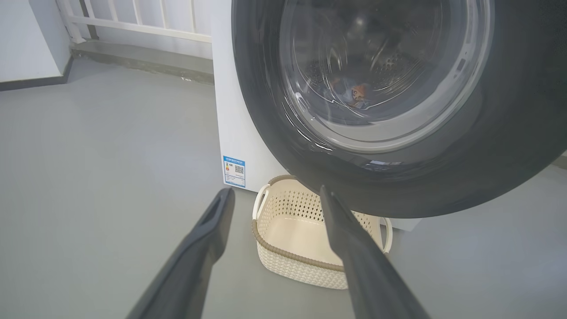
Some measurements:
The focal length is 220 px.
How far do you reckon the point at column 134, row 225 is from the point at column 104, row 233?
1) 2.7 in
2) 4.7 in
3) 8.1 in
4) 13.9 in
1) 2.7 in
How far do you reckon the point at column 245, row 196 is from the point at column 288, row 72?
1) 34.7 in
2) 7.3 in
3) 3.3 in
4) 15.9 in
4) 15.9 in
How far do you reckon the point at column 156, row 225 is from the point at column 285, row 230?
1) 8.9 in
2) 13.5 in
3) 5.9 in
2) 13.5 in
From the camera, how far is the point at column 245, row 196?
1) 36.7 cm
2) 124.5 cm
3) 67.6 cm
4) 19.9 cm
3) 67.6 cm
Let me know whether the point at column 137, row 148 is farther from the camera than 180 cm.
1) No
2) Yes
1) No
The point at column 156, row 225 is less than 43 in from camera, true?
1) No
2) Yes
2) Yes
